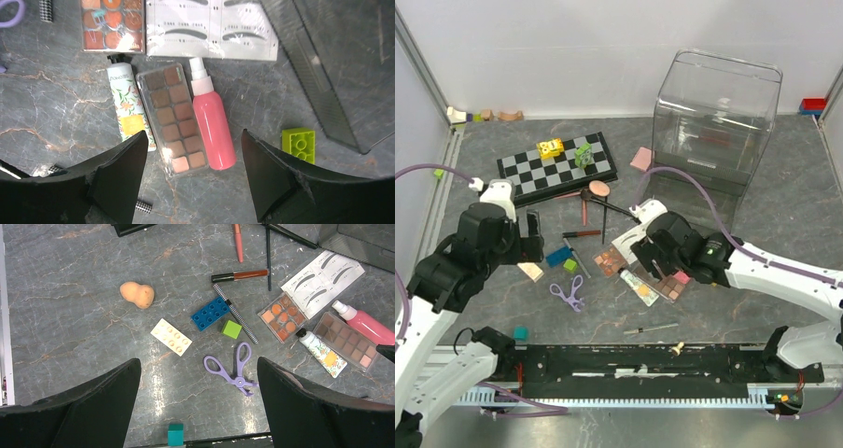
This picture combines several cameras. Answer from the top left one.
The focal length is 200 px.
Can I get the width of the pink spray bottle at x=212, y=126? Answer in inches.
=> 1.3 in
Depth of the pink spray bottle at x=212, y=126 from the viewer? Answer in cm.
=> 21.9 cm
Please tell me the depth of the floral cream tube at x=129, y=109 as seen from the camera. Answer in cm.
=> 21.9 cm
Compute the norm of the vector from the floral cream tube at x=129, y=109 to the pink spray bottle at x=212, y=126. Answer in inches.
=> 3.6 in
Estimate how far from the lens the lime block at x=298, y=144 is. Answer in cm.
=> 24.6 cm
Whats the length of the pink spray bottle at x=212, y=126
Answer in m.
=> 0.126 m
